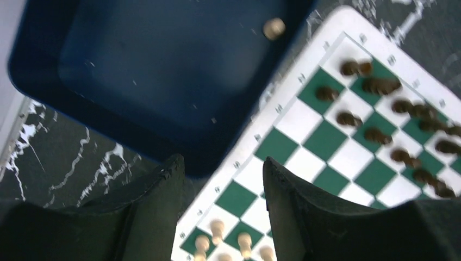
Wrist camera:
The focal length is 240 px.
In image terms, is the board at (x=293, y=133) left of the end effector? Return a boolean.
False
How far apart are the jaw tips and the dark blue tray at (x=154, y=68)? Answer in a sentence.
The gap from the gripper tips to the dark blue tray is around 5.2 inches.
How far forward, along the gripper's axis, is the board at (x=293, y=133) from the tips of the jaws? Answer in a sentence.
The axial distance from the jaws to the board at (x=293, y=133) is 2.9 inches.
